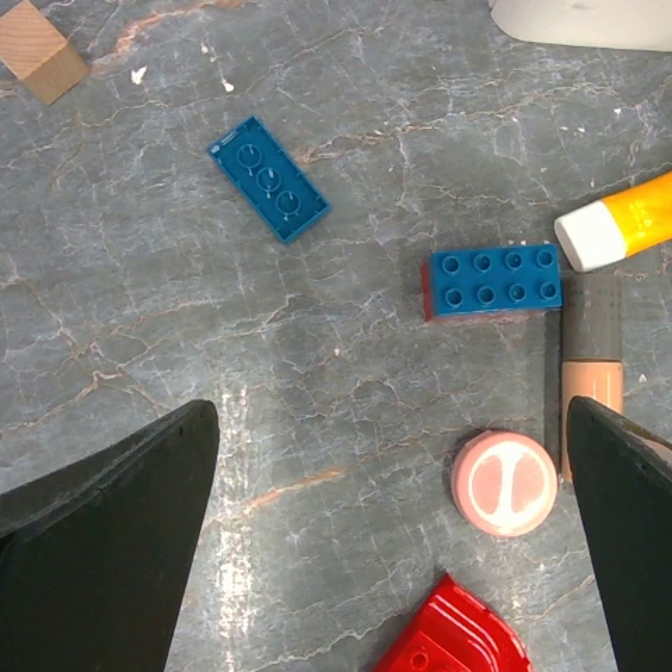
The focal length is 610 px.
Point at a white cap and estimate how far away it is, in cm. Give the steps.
Location: (591, 241)
Edges: (578, 210), (602, 265)
Size in the image = sqrt((602 - 578)**2 + (265 - 210)**2) = 60 px
Real size ~ 3.3 cm
Depth = focal length * real size / size in the image = 610 * 3.3 / 60 = 33.5 cm
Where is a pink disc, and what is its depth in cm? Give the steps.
Location: (504, 472)
Edges: (451, 479), (556, 488)
Size in the image = sqrt((556 - 451)**2 + (488 - 479)**2) = 105 px
Real size ~ 5.6 cm
Depth = focal length * real size / size in the image = 610 * 5.6 / 105 = 32.5 cm
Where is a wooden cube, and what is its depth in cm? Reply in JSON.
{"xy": [23, 38], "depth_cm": 29.0}
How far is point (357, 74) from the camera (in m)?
0.339
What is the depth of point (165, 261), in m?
0.319
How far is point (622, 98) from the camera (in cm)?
35.7
